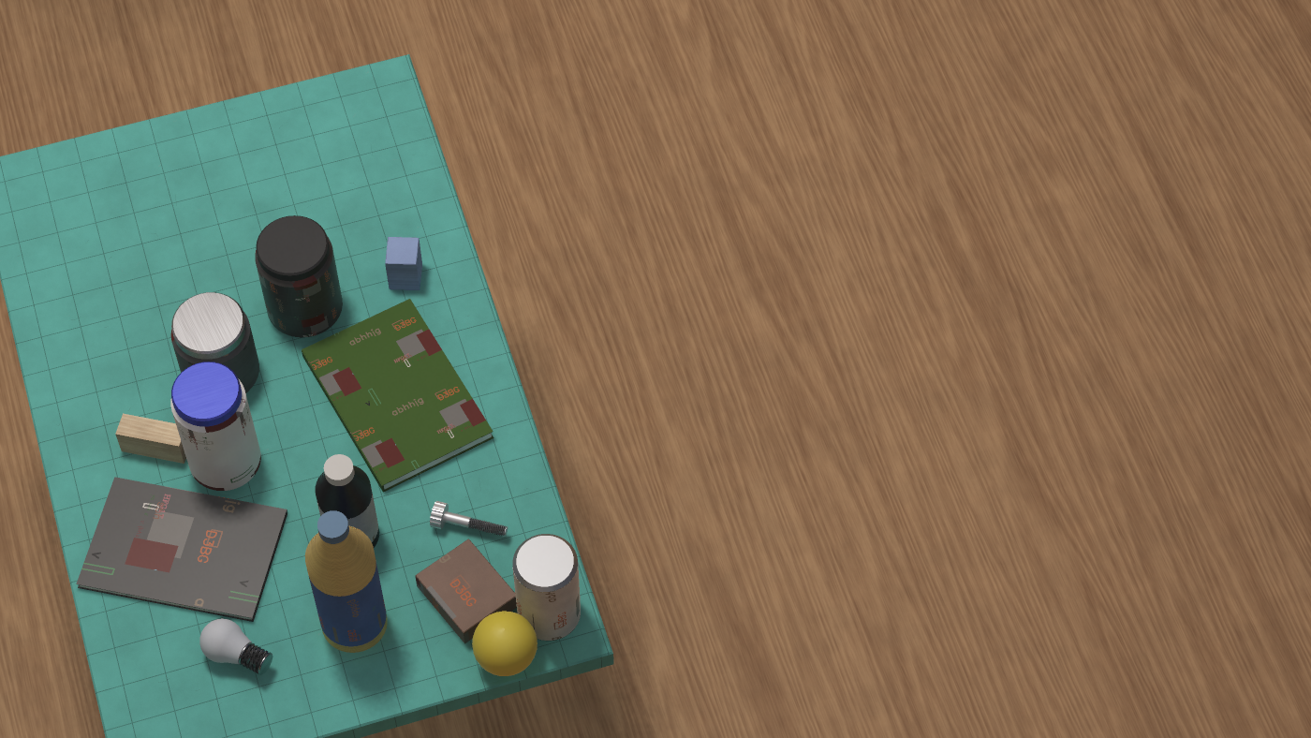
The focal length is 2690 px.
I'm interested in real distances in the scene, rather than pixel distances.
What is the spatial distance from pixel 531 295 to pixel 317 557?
1.188 metres

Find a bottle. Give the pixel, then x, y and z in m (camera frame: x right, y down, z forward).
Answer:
(346, 584), at (-0.306, 0.214, 2.662)

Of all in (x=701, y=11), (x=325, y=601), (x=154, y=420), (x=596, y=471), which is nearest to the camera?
(x=325, y=601)

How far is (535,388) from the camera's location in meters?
3.715

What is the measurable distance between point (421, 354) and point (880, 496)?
0.889 metres

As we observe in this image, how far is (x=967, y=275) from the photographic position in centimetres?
381.0

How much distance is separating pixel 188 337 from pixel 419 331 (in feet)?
0.855

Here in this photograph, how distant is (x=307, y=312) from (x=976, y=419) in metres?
1.116

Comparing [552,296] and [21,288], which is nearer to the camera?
[21,288]

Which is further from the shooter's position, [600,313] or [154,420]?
[600,313]

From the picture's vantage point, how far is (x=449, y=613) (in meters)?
2.786

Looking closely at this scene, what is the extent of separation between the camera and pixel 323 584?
104.94 inches

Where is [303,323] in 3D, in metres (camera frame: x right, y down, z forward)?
(-0.387, -0.050, 2.961)

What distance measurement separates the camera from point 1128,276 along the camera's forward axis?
149.94 inches

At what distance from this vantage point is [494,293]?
3795mm

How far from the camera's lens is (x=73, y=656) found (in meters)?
3.506

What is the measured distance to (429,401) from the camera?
9.619 ft

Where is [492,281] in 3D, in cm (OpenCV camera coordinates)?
(-23.1, -12.4, 380.5)
